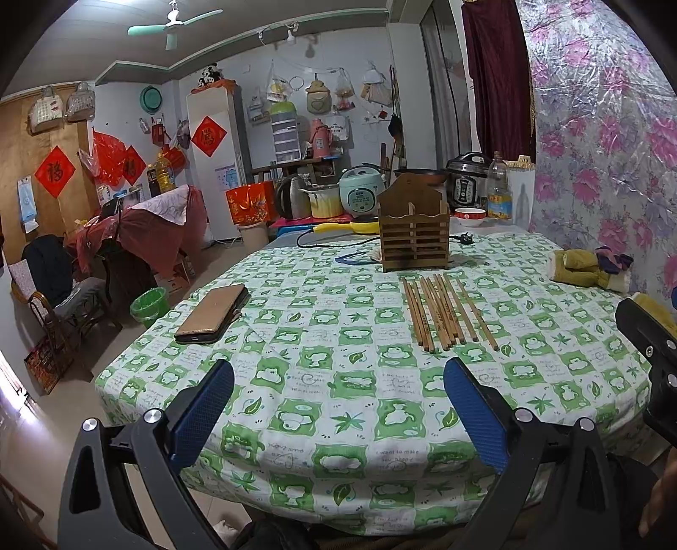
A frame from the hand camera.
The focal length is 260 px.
Camera-to-green-and-white tablecloth near 339,372 range?

27.5 cm.

How far is the slatted wooden utensil holder near 414,235 from where the picture was taken?

49.8 cm.

what depth is the brown case near 213,312 at

39.2 cm.

Which object lies further away from the lens, the spot at pixel 191,443 or the spot at pixel 244,180?

The spot at pixel 244,180.

Estimate the camera's range to the spot at pixel 316,248.

75.2 cm.

Is the spot at pixel 401,126 more distant from the camera than 160 cm? Yes or no?

Yes.

What is the distance between the camera and the spot at pixel 357,130?

226.9 cm.

